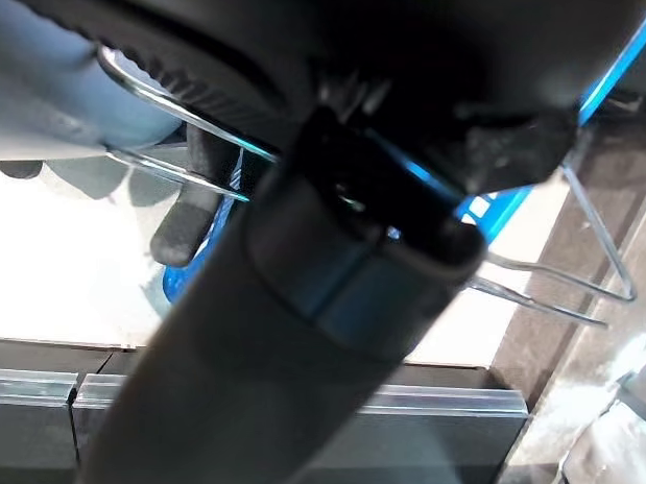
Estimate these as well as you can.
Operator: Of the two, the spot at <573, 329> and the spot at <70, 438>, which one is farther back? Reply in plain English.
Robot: I think the spot at <573, 329>.
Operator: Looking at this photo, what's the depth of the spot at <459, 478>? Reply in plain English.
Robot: That's 25.7 in.
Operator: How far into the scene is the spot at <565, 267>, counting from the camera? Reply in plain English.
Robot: Looks like 23.7 in.
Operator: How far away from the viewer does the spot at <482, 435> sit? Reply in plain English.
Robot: Looks like 23.9 in.
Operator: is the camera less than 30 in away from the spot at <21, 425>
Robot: Yes
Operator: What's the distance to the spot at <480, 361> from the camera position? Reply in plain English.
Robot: It's 29.7 in away.
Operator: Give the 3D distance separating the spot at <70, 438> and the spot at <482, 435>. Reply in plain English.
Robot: 29.1 in or so.
